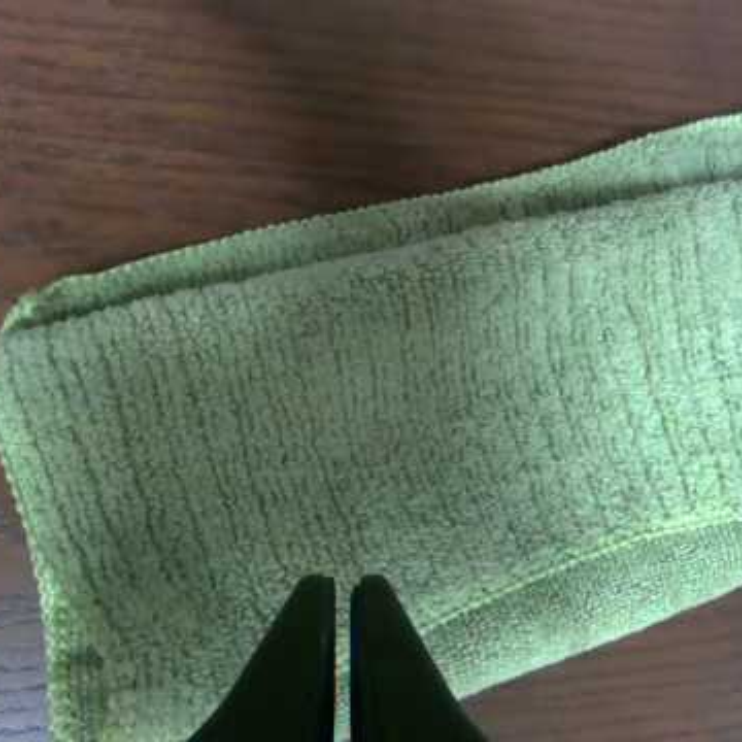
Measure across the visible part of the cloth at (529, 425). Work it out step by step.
Actual size ≈ 11.7 cm
Endpoints: (472, 188), (584, 649)
Size in pixels = sqrt((584 - 472)^2 + (649 - 188)^2) = 474 px
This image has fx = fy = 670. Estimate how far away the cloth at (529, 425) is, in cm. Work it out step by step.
Distance = focal length * actual size / size in pixels = 670 * 11.7 / 474 = 16.5 cm
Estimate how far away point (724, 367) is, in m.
0.17
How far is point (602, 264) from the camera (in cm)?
17.1
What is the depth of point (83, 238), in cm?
15.3
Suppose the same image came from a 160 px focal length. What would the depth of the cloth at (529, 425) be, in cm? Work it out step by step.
Distance = focal length * actual size / size in pixels = 160 * 11.7 / 474 = 3.9 cm
